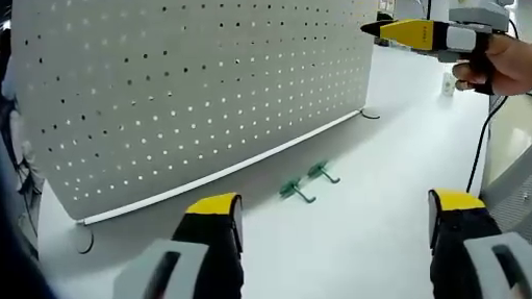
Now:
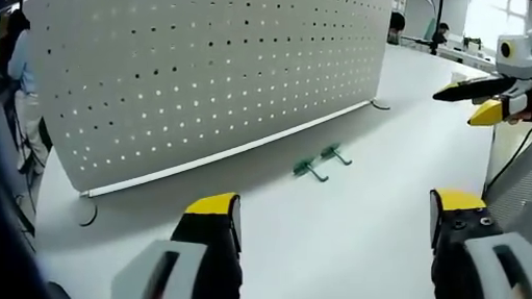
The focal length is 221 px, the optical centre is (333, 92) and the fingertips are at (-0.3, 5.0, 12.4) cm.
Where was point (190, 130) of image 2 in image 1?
[174, 157]
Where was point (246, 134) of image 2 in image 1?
[230, 157]
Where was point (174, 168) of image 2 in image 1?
[162, 194]
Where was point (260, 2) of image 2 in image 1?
[236, 21]
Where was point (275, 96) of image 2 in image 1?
[258, 116]
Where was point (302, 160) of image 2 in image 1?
[289, 181]
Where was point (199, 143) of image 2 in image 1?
[184, 168]
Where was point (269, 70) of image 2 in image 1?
[249, 90]
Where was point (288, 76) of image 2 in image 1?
[270, 95]
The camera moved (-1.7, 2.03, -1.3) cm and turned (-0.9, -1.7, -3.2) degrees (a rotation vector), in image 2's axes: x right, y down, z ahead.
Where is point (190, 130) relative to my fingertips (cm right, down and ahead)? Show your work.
Same point in image 1: (174, 157)
Lens distortion: too large to triangulate
Depth by eye ≈ 25.7 cm
Right of the camera ≈ -20.0 cm
Down from the camera ≈ 5.3 cm
From the fingertips = (right, down, depth) - fingertips = (-20.0, 5.3, 25.7) - (-0.3, 5.0, 12.4) = (-19.7, 0.3, 13.3) cm
Between the fingers? no
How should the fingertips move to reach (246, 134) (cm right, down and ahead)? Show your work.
Same point in image 1: (230, 157)
Lens distortion: too large to triangulate
Depth by eye ≈ 33.6 cm
Right of the camera ≈ -14.3 cm
Down from the camera ≈ 6.9 cm
From the fingertips = (right, down, depth) - fingertips = (-14.3, 6.9, 33.6) - (-0.3, 5.0, 12.4) = (-14.0, 1.9, 21.2) cm
Between the fingers? no
